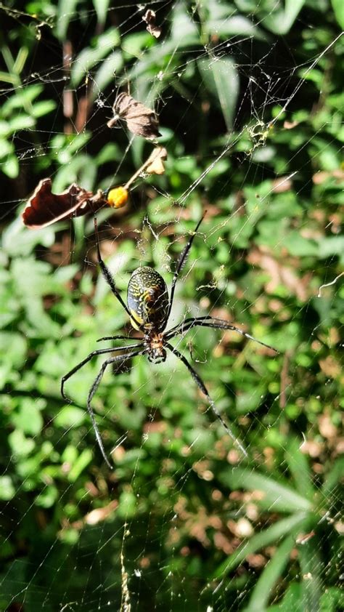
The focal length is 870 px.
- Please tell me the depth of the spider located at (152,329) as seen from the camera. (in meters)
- ~0.331 meters
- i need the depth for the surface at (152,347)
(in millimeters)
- ~335 millimeters
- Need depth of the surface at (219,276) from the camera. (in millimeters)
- ~369 millimeters
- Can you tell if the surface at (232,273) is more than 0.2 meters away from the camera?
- Yep
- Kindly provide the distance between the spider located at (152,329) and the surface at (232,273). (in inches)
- ~2.4 inches
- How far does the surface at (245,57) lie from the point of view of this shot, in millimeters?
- ~353 millimeters
